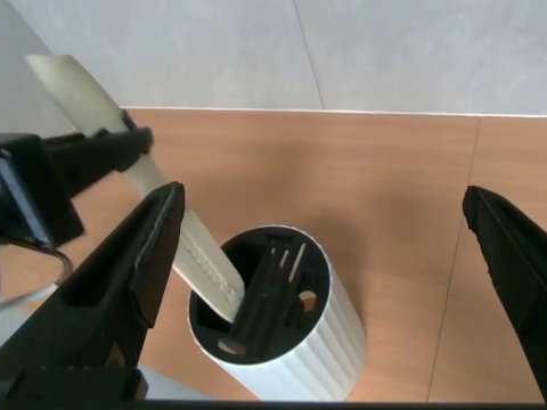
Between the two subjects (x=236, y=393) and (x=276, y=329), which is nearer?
(x=276, y=329)

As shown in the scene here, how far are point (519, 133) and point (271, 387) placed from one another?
0.602 meters

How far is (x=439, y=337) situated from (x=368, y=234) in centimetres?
19.7

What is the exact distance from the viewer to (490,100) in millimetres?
651

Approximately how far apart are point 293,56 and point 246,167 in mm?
255

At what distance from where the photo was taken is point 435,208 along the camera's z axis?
0.601 meters

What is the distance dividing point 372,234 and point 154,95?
2.528ft

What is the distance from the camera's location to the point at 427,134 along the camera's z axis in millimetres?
702

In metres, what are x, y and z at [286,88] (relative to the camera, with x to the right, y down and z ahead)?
(0.030, -0.264, 0.840)

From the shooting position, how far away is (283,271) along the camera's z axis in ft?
1.229

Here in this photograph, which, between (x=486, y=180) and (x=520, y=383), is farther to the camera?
(x=486, y=180)

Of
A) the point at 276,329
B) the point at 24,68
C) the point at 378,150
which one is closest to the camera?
the point at 276,329

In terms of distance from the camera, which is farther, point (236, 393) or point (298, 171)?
point (298, 171)

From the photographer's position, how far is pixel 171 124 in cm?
105.5

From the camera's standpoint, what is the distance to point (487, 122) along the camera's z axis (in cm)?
67.0

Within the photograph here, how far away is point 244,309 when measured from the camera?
0.361 m

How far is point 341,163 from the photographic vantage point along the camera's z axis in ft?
2.449

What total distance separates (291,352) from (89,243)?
25.04 inches

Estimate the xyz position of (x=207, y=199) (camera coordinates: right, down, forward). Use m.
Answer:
(-0.139, -0.011, 0.809)

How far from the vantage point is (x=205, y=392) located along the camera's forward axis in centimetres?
52.6

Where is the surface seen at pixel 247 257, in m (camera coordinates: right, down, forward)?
(-0.028, 0.059, 0.416)

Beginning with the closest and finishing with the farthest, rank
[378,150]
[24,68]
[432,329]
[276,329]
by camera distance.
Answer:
[276,329]
[432,329]
[378,150]
[24,68]

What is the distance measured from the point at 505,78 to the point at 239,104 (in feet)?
1.937
